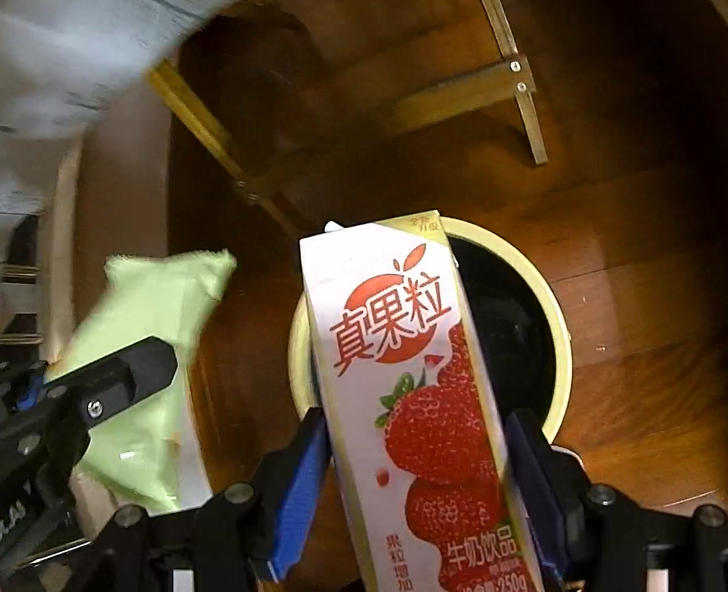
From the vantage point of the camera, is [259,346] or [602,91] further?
[259,346]

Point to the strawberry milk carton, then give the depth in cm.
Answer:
(418, 419), 10.6 cm

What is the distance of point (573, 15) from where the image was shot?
1.506 feet

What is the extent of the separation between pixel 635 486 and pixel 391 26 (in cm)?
88.0

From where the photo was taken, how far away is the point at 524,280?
26.9 centimetres

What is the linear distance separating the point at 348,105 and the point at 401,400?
664 millimetres

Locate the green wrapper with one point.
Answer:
(141, 335)

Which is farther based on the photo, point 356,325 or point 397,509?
point 356,325

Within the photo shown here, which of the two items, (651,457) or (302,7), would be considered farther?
(302,7)

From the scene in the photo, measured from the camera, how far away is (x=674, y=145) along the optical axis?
0.391 m

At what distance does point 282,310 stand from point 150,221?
330 mm

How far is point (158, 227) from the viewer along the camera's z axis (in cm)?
69.6

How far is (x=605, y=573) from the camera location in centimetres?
4.4

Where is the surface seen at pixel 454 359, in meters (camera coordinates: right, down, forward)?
(0.026, 0.019, 0.112)

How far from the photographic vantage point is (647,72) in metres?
0.405

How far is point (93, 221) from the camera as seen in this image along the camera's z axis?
21.75 inches

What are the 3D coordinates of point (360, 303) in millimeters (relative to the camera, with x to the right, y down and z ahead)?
(-1, 2, 122)

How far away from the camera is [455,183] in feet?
1.765

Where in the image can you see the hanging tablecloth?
(64,0)

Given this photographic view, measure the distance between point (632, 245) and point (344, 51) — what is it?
623mm
